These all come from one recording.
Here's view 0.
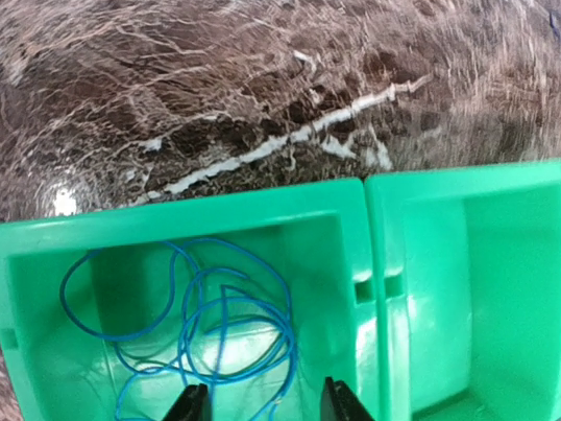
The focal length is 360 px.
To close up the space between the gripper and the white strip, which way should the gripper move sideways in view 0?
right
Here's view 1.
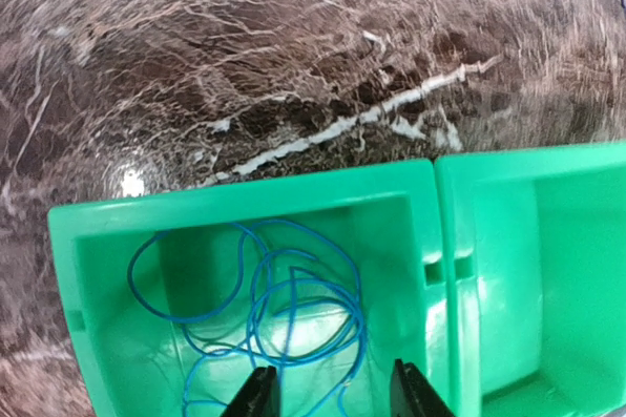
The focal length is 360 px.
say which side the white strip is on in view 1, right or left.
right
